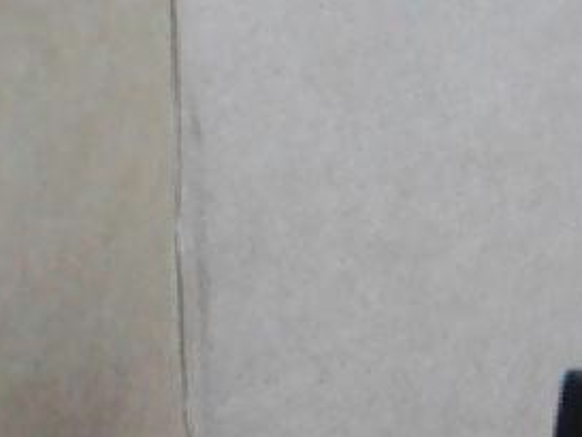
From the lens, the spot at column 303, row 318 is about 8 inches away.
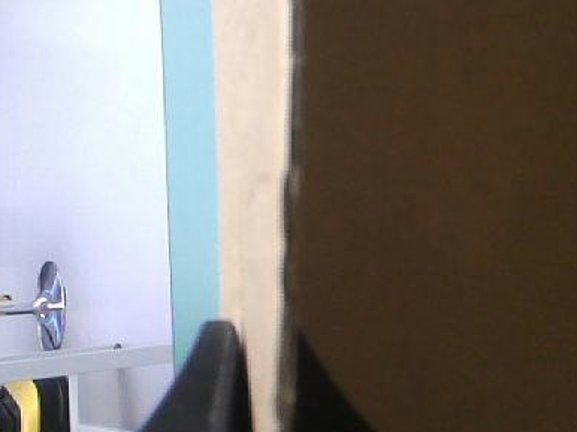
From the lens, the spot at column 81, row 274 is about 110 inches away.
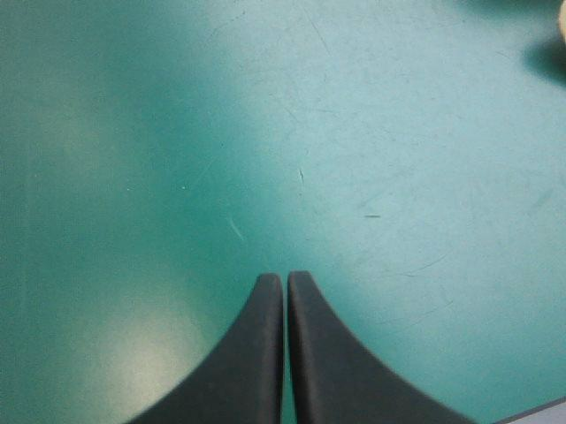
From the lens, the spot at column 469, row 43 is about 11 inches away.
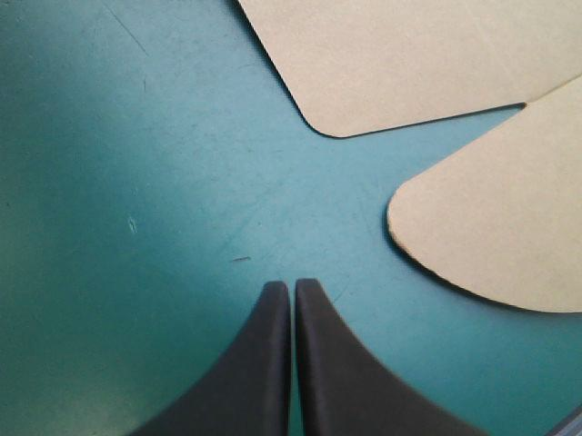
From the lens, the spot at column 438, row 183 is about 8 inches away.
